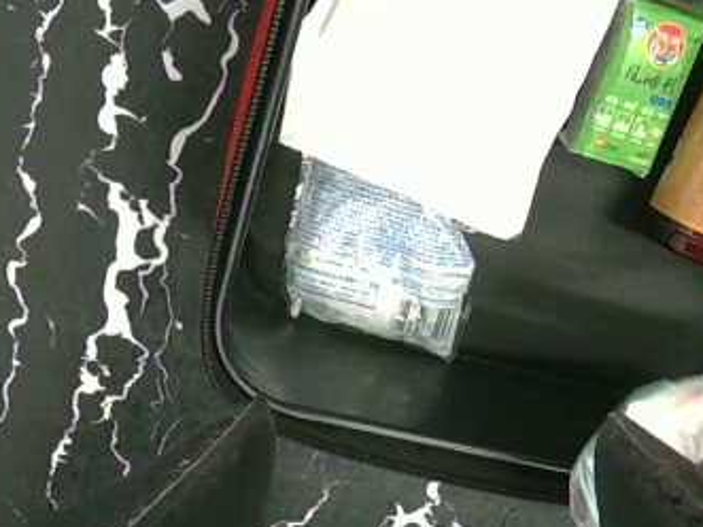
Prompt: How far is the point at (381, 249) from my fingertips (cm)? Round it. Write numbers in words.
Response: seventeen centimetres

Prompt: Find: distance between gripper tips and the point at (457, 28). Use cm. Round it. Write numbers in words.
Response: fifteen centimetres

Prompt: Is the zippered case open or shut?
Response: The case is open.

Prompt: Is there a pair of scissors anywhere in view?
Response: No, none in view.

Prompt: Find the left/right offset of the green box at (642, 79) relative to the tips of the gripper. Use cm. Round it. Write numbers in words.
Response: right: seven centimetres

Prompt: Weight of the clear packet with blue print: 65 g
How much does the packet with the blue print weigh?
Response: 65 g

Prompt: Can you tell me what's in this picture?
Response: A black zip-edged case lies on a black surface with white marble-like veins, holding a printed plastic packet, a blank white sheet or card, a green box and a brownish container, with dark gripper fingers at the bottom edge.

